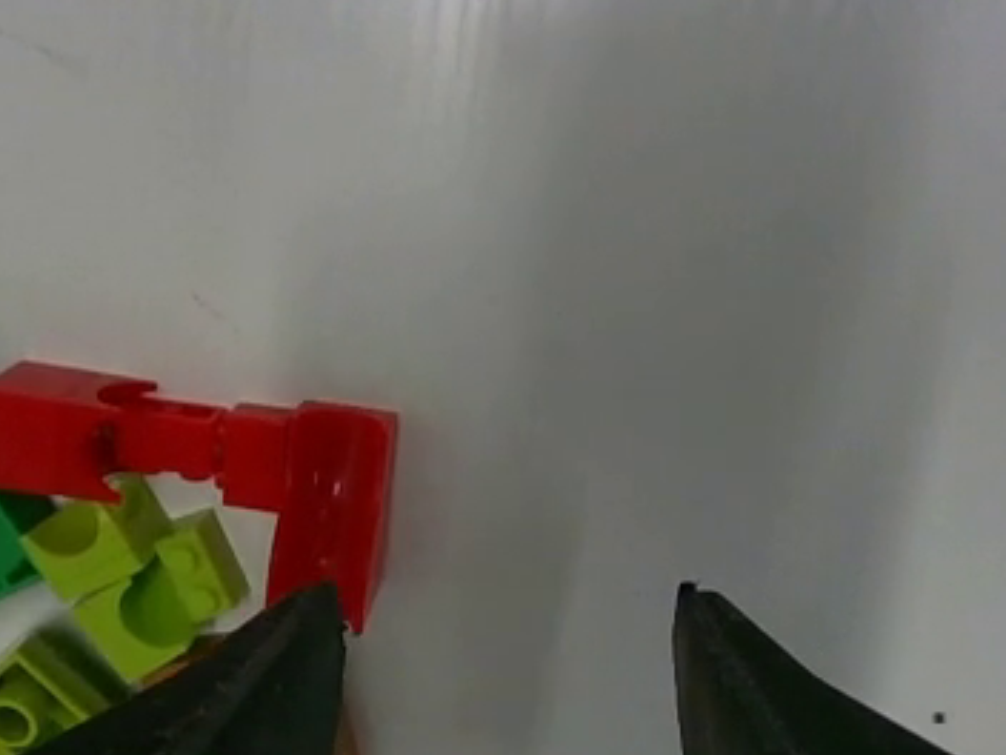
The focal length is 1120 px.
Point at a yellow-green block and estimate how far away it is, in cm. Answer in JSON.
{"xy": [90, 544], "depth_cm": 17.8}
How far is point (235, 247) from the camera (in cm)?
17.4
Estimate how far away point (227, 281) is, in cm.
17.6
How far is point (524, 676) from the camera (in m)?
0.200
